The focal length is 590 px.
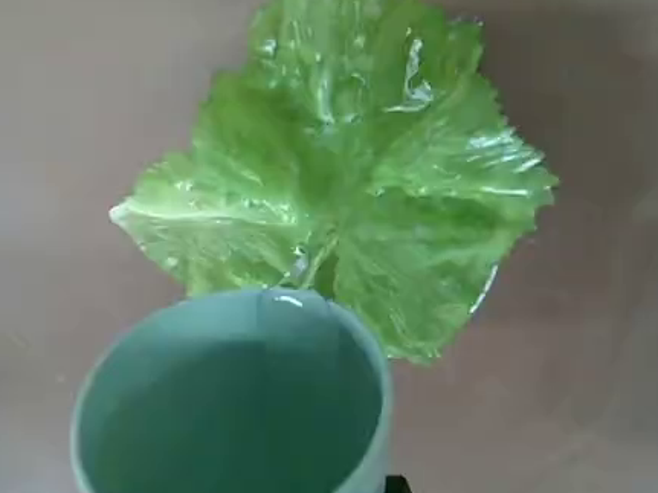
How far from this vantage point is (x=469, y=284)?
191 millimetres

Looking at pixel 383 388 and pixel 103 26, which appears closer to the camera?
pixel 383 388

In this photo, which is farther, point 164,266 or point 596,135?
point 164,266

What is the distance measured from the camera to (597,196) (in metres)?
0.22

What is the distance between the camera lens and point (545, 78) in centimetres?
21.4

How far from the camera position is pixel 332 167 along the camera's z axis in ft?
0.67

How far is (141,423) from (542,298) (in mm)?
166

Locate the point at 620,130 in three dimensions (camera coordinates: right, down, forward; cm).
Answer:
(9.8, -3.9, 20.8)

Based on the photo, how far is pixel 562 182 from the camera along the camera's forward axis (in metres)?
0.22

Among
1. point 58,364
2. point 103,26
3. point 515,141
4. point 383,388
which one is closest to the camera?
point 383,388

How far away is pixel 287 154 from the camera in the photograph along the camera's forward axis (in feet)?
0.67

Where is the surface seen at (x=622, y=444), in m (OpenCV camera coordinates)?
(0.121, 0.082, 0.245)

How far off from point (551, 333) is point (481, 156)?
0.11 m

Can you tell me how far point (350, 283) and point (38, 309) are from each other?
293mm

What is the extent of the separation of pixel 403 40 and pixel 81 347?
12.93 inches

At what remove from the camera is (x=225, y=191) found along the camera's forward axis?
0.688 ft

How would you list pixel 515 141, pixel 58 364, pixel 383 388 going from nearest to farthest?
pixel 383 388 → pixel 515 141 → pixel 58 364

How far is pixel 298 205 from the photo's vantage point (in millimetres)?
209

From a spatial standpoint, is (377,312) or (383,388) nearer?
(383,388)

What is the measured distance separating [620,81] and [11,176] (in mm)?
344

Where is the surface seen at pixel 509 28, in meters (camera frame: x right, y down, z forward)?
(0.062, -0.075, 0.214)

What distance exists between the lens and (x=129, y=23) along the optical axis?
28.7 centimetres

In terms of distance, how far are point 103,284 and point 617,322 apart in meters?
0.29
